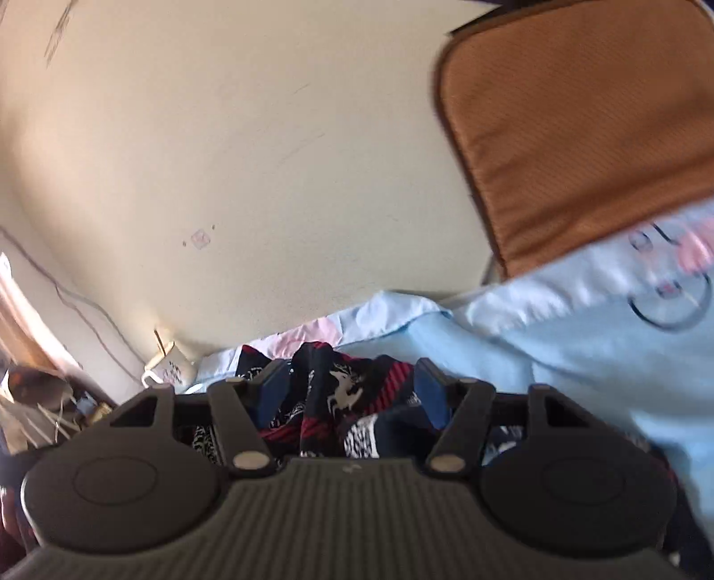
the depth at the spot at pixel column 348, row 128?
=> The spot at pixel column 348, row 128 sits about 30.0 centimeters away.
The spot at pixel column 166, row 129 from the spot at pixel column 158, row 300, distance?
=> Around 35.7 centimeters, point to point.
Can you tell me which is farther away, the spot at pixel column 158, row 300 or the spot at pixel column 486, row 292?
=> The spot at pixel column 158, row 300 is deeper.
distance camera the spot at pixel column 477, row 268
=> 34.8 centimeters.
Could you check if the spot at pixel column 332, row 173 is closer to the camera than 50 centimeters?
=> Yep.
